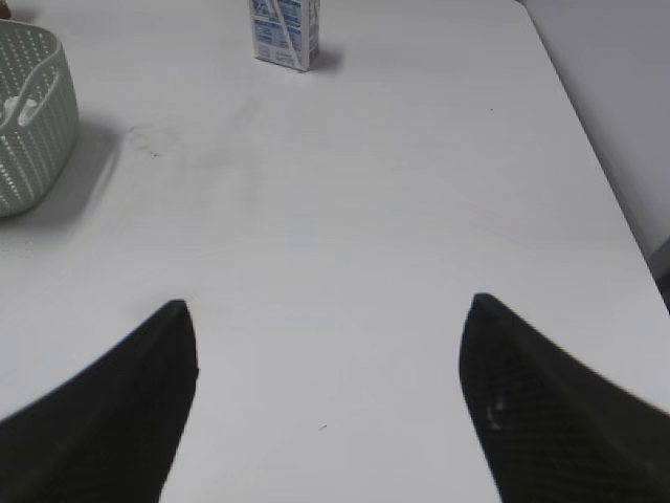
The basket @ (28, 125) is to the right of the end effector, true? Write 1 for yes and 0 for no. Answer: 0
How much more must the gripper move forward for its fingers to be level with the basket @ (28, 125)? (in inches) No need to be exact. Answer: 12 inches
